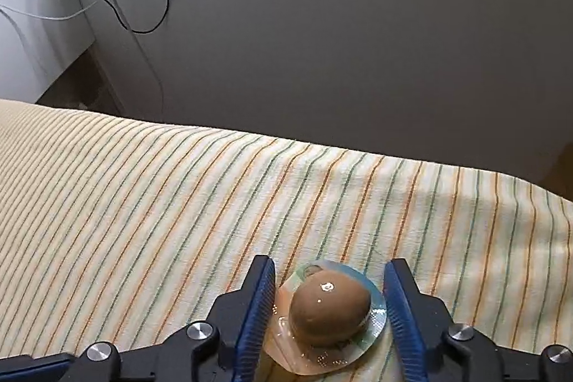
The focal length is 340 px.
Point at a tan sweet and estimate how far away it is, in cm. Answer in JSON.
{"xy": [330, 306], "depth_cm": 10.4}
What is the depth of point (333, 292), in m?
0.107
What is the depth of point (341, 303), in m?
0.105
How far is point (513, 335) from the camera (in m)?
0.103
